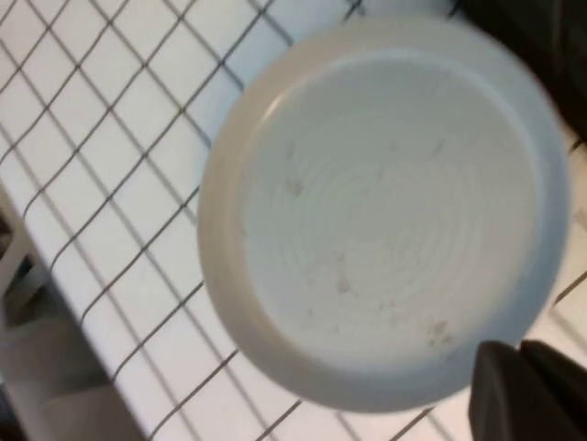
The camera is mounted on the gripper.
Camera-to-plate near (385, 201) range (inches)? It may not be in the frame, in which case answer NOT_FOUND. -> Looks like 12.8 inches.
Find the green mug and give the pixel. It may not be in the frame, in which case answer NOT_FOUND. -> NOT_FOUND
